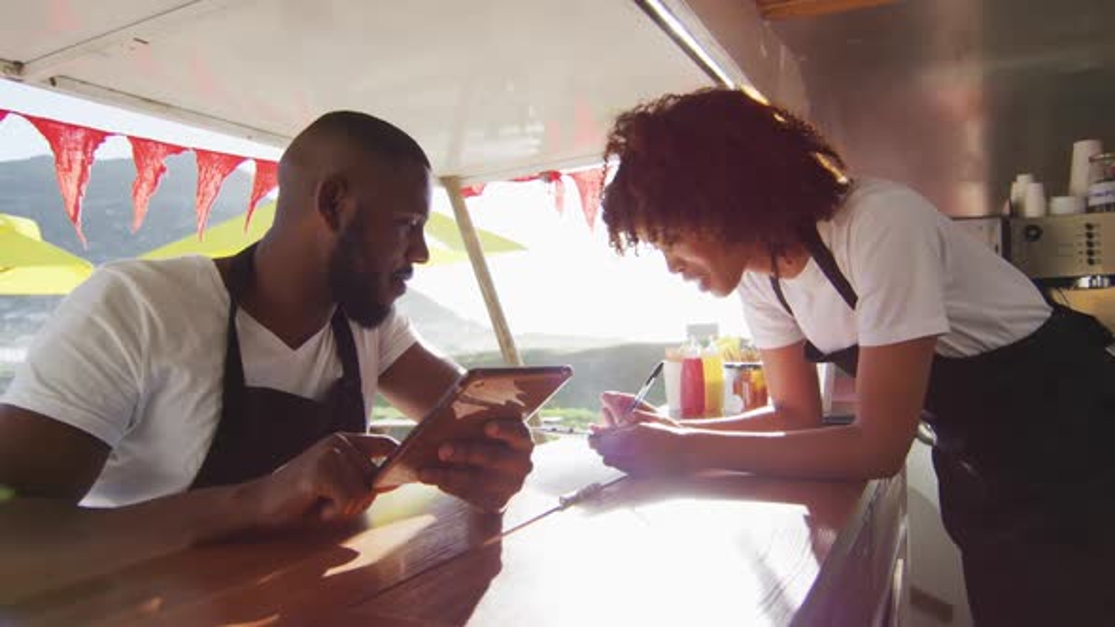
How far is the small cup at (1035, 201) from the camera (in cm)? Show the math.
Edges: (1035, 181), (1035, 217)
Actual size ~ 14.5 cm
Apparent size = 217 - 181 = 36 px
Focal length ~ 710 px
Depth = focal length * actual size / apparent size = 710 * 14.5 / 36 = 286.0 cm
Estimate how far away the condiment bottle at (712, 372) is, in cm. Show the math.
Edges: (711, 337), (716, 417)
Actual size ~ 24.2 cm
Apparent size = sqrt((716 - 711)**2 + (417 - 337)**2) = 80 px
Depth = focal length * actual size / apparent size = 710 * 24.2 / 80 = 214.8 cm
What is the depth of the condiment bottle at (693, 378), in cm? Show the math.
Edges: (692, 337), (692, 419)
Actual size ~ 24.4 cm
Apparent size = 419 - 337 = 82 px
Depth = focal length * actual size / apparent size = 710 * 24.4 / 82 = 211.3 cm
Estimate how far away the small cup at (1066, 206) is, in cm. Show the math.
Edges: (1048, 205), (1084, 205)
Actual size ~ 13.8 cm
Apparent size = 1084 - 1048 = 36 px
Depth = focal length * actual size / apparent size = 710 * 13.8 / 36 = 272.2 cm
